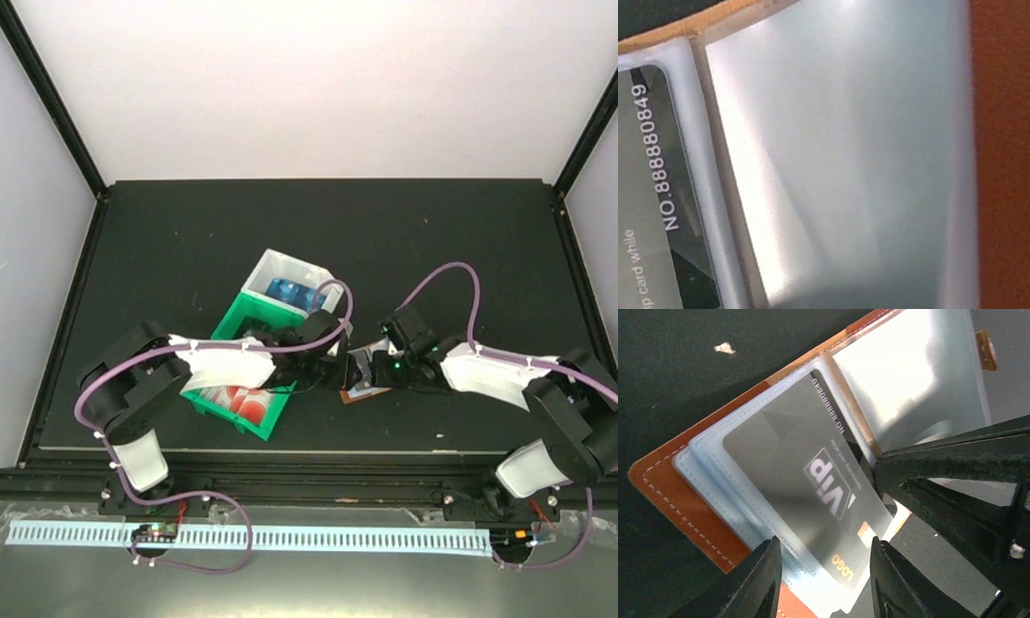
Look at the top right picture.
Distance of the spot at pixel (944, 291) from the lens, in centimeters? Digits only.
8.3

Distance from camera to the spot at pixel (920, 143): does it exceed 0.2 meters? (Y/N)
N

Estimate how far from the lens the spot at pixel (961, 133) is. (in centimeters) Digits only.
8.3

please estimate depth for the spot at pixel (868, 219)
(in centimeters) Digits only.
8.3

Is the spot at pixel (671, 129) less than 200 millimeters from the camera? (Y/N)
Y

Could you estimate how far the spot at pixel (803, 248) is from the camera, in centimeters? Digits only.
8.7

